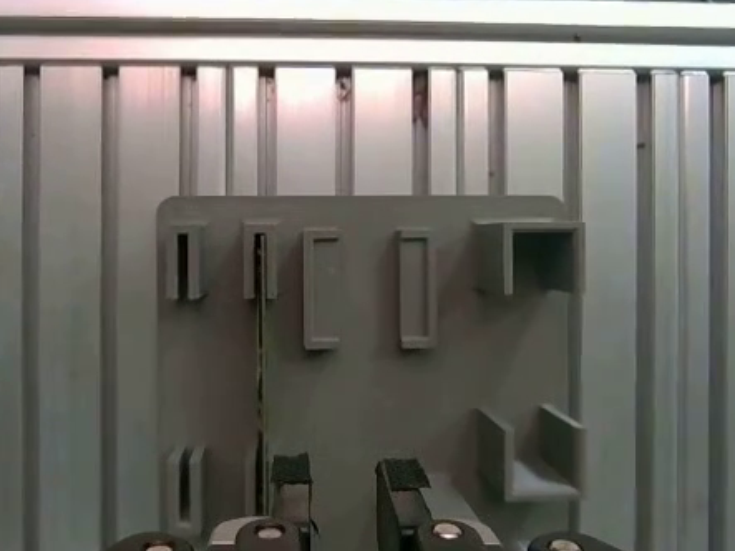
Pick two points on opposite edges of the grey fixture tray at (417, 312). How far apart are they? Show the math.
Real span: about 20.5 cm
Opposite edges: (159, 408), (565, 406)
Apparent span = sqrt((565 - 159)^2 + (408 - 406)^2) = 406 px
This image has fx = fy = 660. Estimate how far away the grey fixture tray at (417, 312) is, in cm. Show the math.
Depth = focal length * real span / apparent span = 660 * 20.5 / 406 = 33.3 cm
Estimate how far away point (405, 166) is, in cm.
33.8
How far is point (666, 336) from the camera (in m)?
0.343
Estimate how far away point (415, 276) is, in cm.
32.2
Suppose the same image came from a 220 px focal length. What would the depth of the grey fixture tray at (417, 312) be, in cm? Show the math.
Depth = focal length * real span / apparent span = 220 * 20.5 / 406 = 11.1 cm
